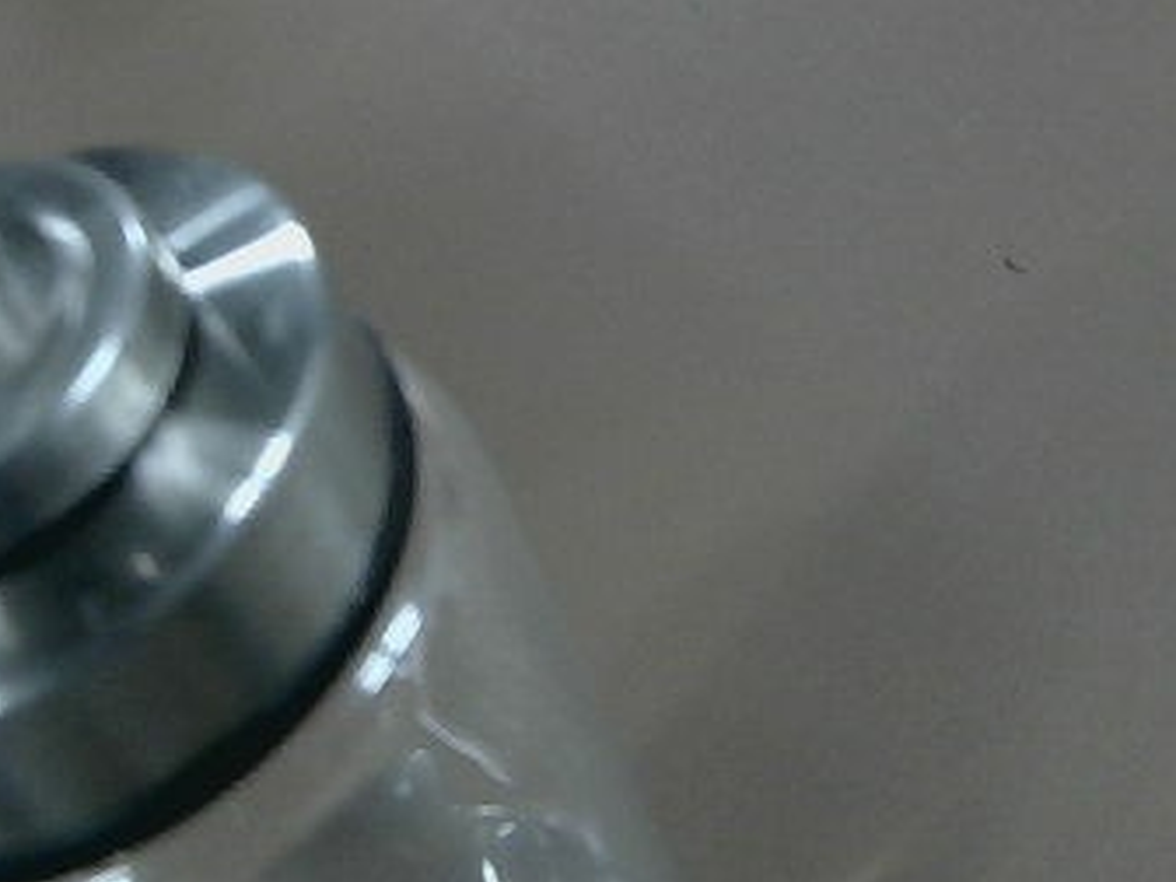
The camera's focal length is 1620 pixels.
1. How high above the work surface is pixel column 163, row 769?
It's 14.2 cm up.
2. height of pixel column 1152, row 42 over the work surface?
It's 0.0 cm up.
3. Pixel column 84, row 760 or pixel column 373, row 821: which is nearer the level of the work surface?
It's pixel column 373, row 821.
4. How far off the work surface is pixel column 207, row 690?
It's 14.6 cm up.
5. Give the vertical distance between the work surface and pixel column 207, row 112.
It's 0.0 cm up.
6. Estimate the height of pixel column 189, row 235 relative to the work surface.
Its height is 15.6 cm.
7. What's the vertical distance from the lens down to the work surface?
It's 23.8 cm up.
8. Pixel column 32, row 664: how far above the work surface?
It's 15.5 cm up.
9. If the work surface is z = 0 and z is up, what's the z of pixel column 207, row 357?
Its height is 15.8 cm.
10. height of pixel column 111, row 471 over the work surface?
It's 15.9 cm up.
